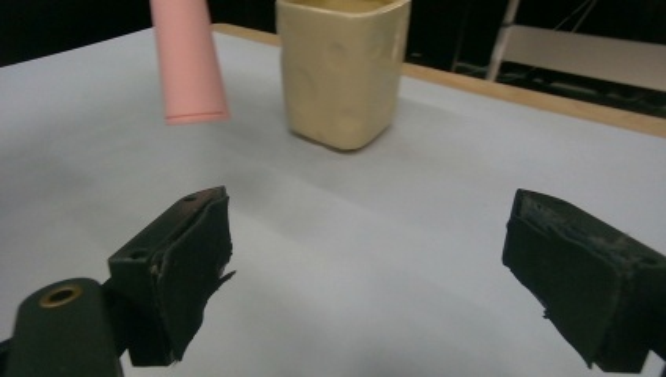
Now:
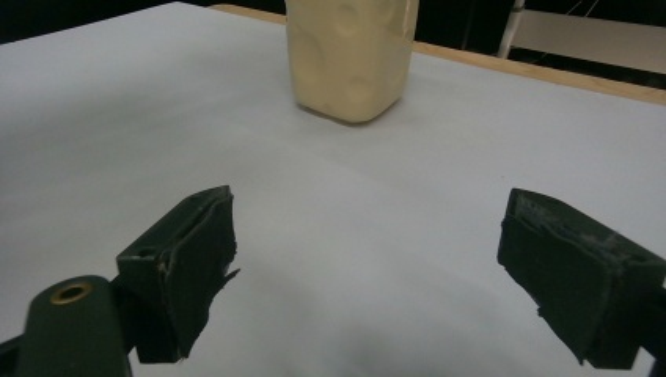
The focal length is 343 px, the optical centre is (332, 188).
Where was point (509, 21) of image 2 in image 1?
[499, 36]
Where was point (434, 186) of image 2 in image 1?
[420, 214]
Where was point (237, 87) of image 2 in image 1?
[233, 112]
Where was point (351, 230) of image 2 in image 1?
[341, 259]
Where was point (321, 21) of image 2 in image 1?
[313, 57]
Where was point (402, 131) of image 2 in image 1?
[392, 158]
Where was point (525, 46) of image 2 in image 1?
[515, 60]
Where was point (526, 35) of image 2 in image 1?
[517, 49]
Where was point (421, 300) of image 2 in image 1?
[407, 329]
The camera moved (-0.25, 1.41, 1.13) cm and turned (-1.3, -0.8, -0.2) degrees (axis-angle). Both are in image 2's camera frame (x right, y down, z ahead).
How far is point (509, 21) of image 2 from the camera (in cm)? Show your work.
In image 1: (499, 36)
Lens distortion: small
Without the rotation = (499, 36) rotated by (1.3, 0.8, 0.2) degrees = (507, 26)
Disparity in y = 26 - 21 = 5 px, too small to triangulate
Estimated depth ≈ 140.8 cm
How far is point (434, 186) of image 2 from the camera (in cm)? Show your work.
In image 1: (420, 214)
Lens distortion: small
Without the rotation = (420, 214) rotated by (1.3, 0.8, 0.2) degrees = (425, 207)
Disparity in y = 207 - 186 = 21 px
Pixels from centre = 207 - 188 = 19 px
Depth = (focal length · move down - pixels from centre · move ahead) / disparity = (343 · 1.41 - 19 · 1.13) / 21 = (483.63 - 21.47) / 21 = 462.16 / 21 = 22.0 cm
